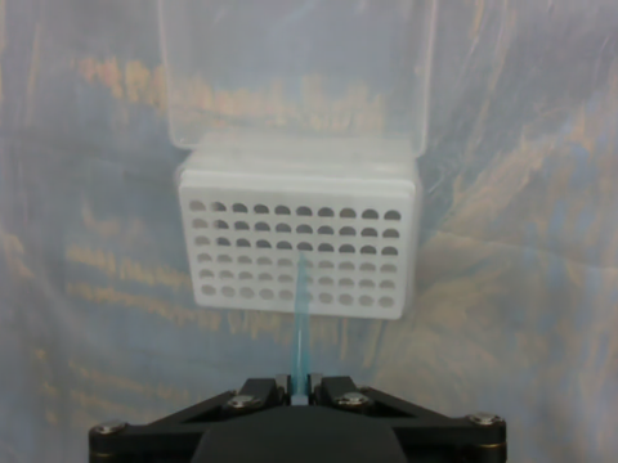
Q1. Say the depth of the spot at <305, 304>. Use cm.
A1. About 30.7 cm.

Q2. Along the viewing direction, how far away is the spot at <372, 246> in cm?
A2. About 28.2 cm.

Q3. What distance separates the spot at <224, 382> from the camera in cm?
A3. About 43.2 cm.

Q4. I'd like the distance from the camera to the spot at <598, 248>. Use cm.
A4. About 33.1 cm.

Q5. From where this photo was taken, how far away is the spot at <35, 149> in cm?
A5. About 34.0 cm.

